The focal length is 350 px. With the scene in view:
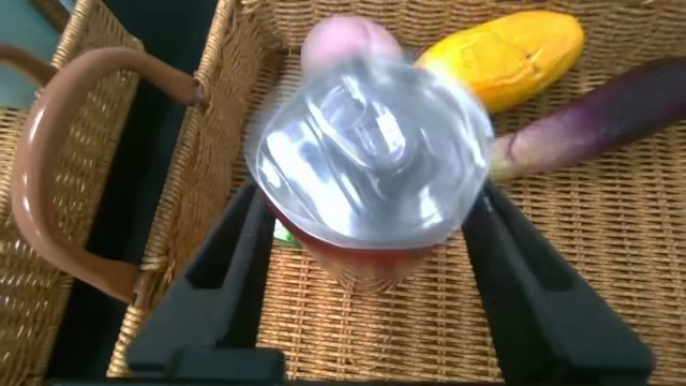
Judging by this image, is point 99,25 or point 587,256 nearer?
point 587,256

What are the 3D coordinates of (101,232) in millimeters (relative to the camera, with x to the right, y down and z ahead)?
(-167, 25, 240)

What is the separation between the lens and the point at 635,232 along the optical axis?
0.225 metres

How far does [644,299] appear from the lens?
0.212 m

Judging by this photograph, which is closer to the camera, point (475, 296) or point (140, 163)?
point (475, 296)

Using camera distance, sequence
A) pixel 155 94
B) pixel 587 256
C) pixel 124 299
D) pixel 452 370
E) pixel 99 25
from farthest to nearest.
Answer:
pixel 155 94 > pixel 99 25 > pixel 587 256 > pixel 452 370 > pixel 124 299

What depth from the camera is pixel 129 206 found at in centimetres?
24.0

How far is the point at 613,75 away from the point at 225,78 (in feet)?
0.905

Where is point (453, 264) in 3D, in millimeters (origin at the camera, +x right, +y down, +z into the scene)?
(72, 43, 220)

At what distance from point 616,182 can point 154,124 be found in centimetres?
33.5

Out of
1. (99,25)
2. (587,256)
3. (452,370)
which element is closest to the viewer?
(452,370)

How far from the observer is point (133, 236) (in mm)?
235

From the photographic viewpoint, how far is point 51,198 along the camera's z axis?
0.123 m

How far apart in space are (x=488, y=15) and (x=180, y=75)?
0.198 metres

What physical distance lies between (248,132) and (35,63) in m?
0.121

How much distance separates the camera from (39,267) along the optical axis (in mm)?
205

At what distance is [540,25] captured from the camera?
0.701ft

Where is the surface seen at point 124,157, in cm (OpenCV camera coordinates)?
(-16.0, -2.9, 25.7)

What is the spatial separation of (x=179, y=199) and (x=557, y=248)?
22.9 cm

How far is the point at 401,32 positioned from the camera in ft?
0.834

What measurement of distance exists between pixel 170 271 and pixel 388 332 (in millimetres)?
126

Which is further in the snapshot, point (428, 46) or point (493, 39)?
point (428, 46)

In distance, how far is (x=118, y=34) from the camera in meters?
0.261
